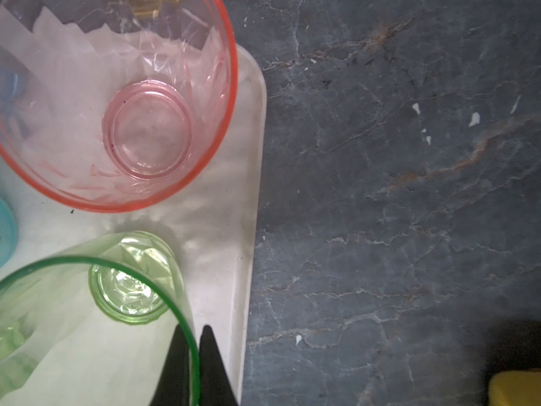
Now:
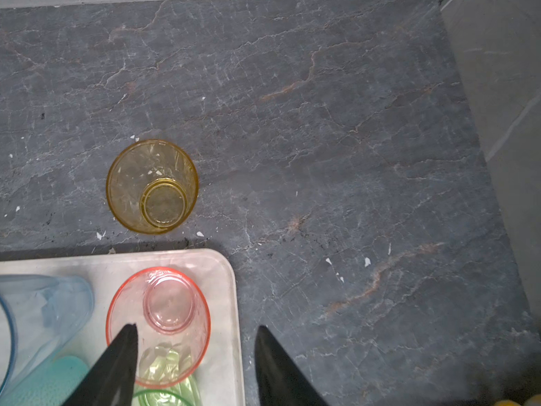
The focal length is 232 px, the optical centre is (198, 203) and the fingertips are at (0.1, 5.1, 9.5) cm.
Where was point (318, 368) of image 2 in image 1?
[359, 258]
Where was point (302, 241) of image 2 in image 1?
[383, 69]
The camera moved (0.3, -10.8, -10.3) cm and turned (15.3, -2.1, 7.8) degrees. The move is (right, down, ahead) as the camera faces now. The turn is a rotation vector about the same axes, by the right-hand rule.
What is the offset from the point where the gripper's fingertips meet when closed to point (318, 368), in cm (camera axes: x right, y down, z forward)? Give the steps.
In image 1: (359, 258)
Lens distortion: small
Without the rotation = (359, 258) rotated by (-15.3, 2.1, -7.8) degrees = (400, 305)
Disparity in x = 400 − 318 = 82 px
Pixels from centre = 400 − 198 = 202 px
Depth = (focal length × move right − pixels from centre × move ahead) ÷ disparity = (232 × 0.3 − 202 × (-10.3)) ÷ 82 = (69.6 − (-2080.6)) ÷ 82 = 2150.2 ÷ 82 = 26.2 cm
Right of the camera ≈ 13.6 cm
Down from the camera ≈ 17.4 cm
From the fingertips = (right, down, depth) − fingertips = (13.6, 17.4, 26.2) − (0.1, 5.1, 9.5) = (13.5, 12.3, 16.7) cm
If I closed now, would that point be between the fingertips? no
